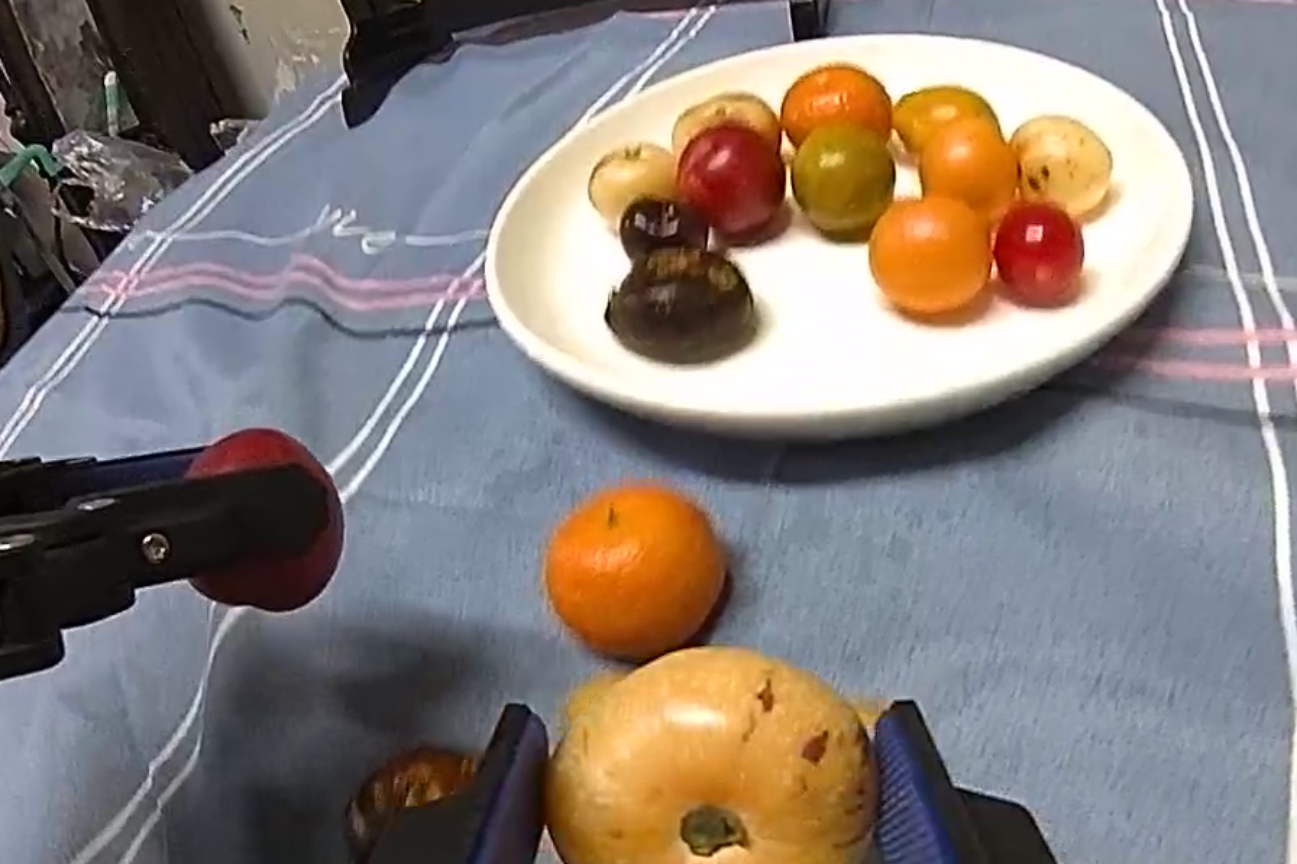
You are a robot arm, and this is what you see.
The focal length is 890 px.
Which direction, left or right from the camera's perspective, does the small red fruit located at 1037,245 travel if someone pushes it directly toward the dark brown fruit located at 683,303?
left
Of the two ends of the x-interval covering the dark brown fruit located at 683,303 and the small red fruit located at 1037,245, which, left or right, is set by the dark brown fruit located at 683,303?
left
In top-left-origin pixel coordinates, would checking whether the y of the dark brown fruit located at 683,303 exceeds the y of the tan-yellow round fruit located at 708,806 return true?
no
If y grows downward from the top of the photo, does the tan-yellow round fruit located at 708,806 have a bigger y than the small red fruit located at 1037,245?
yes
